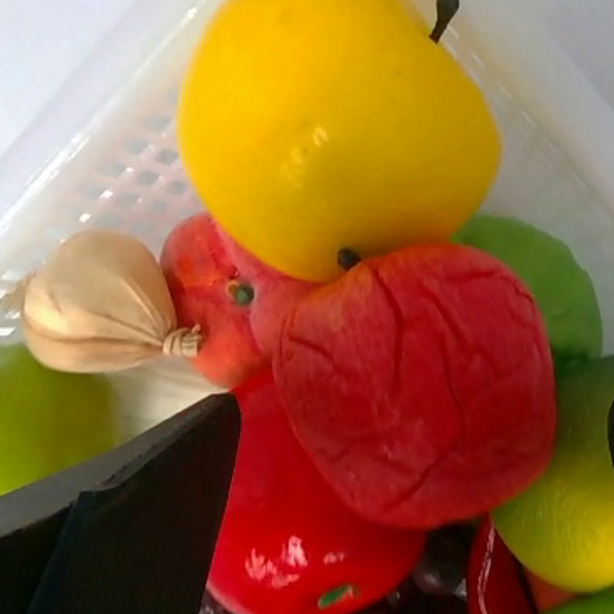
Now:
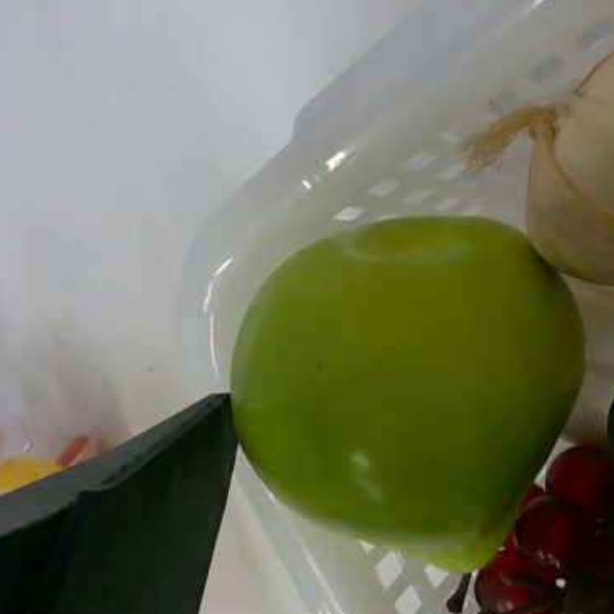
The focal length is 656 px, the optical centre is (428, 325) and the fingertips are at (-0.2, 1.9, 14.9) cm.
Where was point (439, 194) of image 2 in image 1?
[11, 327]
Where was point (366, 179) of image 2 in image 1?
out of view
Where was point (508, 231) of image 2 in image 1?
[26, 349]
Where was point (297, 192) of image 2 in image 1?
out of view
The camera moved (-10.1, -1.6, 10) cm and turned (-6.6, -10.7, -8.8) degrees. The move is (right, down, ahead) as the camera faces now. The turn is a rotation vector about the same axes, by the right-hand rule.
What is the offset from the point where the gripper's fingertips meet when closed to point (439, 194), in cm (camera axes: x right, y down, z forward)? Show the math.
In image 1: (11, 327)
Lens distortion: small
With the camera's turn undone = (11, 327) rotated by (6.6, 10.7, 8.8) degrees = (172, 205)
Parallax in x = 172 - 439 = -267 px
Pixels from centre = 172 - 428 = -256 px
Depth = (focal length * move right - pixels from centre * move ahead) / parallax = (656 * (-10.1) - (-256) * 10) / (-267) = (-6625.6 - (-2560)) / (-267) = -4065.6 / (-267) = 15.2 cm
Right of the camera = (x - centre x) * depth / focal length = (439 - 428) * 15.2 / 656 = 0.3 cm
Down from the camera = (y - centre y) * depth / focal length = (194 - 325) * 15.2 / 656 = -3.0 cm
From the fingertips = (right, down, depth) - fingertips = (0.3, -3.0, 15.2) - (-0.2, 1.9, 14.9) = (0.5, -4.9, 0.3) cm
Would the fingertips close on that exact spot? no
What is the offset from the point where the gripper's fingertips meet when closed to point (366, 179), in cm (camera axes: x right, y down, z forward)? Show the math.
In image 1: out of view, so can't triangulate
Estimated depth: about 13.3 cm
Right of the camera = (x - centre x) * depth / focal length = (366 - 428) * 13.3 / 656 = -1.3 cm
Down from the camera = (y - centre y) * depth / focal length = (179 - 325) * 13.3 / 656 = -3.0 cm
From the fingertips = (right, down, depth) - fingertips = (-1.3, -3.0, 13.3) - (-0.2, 1.9, 14.9) = (-1.1, -4.9, -1.6) cm
Would the fingertips close on that exact spot? no
